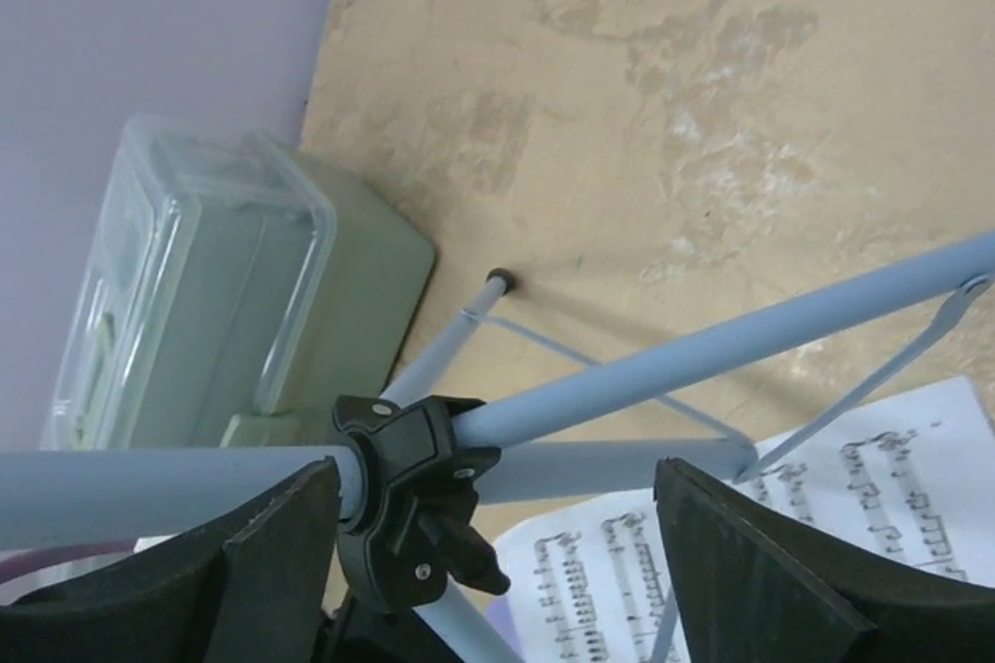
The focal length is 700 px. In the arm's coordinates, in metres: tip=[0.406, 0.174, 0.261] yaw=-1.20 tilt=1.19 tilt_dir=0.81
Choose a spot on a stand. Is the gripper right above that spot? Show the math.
Stand: at (427, 453)
Where the gripper would land: (898, 480)
Error right in the picture ≈ -0.033 m
Error up in the picture ≈ 0.006 m
Picture right, in the arm's axes = (cos(yaw), sin(yaw)) = (cos(-1.20), sin(-1.20)) = (0.362, -0.932)
Picture up, in the arm's axes = (-sin(yaw), cos(yaw)) = (0.932, 0.362)
Move = error right · picture right + error up · picture up = -0.033 · (0.362, -0.932) + 0.006 · (0.932, 0.362) = (-0.006, 0.033) m
New position = tip + move = (0.406, 0.174) + (-0.006, 0.033) = (0.400, 0.207) m
Distance to move = √((-0.006)² + 0.033²) = 0.034 m
Lined up (within 0.02 m)? 0.034 ≥ 0.02, so no
